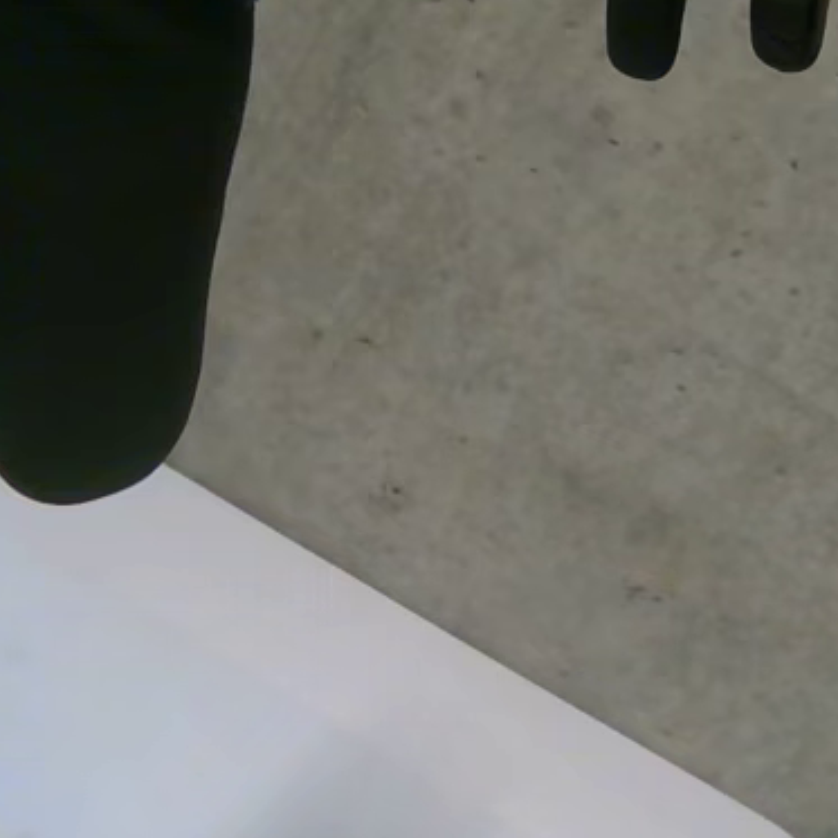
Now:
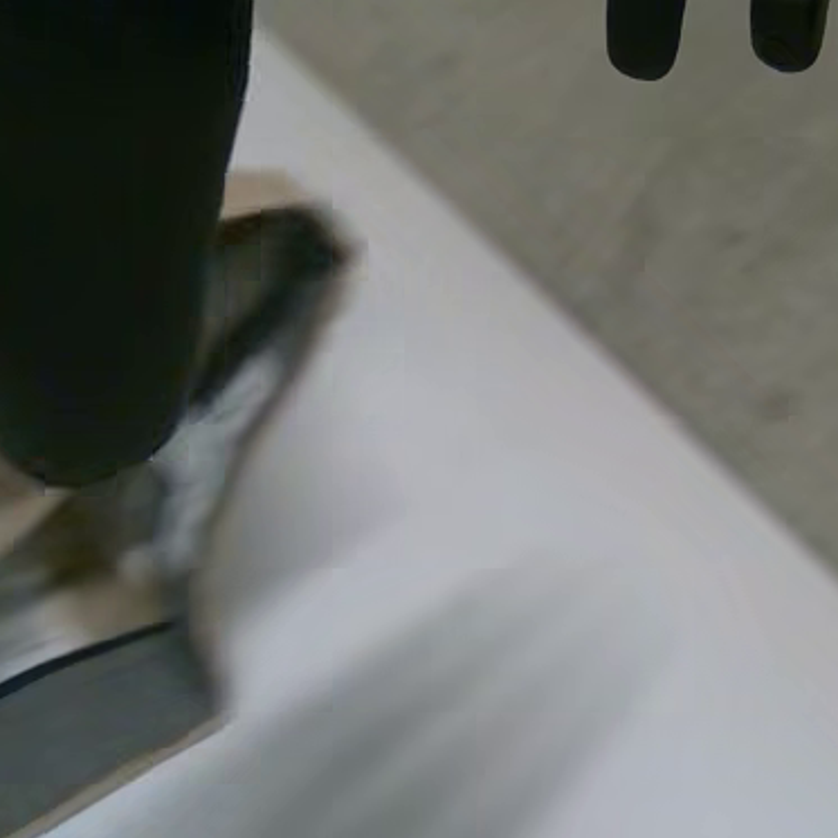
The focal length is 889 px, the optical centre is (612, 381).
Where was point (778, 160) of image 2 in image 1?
[344, 253]
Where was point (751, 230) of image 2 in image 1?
[330, 326]
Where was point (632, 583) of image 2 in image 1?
[254, 733]
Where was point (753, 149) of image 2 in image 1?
[316, 244]
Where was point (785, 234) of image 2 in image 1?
[366, 325]
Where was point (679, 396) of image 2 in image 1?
[289, 510]
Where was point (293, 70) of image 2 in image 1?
out of view
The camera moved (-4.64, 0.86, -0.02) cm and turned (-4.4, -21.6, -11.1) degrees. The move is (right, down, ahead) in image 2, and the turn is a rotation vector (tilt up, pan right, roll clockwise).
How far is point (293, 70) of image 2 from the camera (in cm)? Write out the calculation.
In image 1: out of view, so can't triangulate
Estimated depth: about 83.4 cm
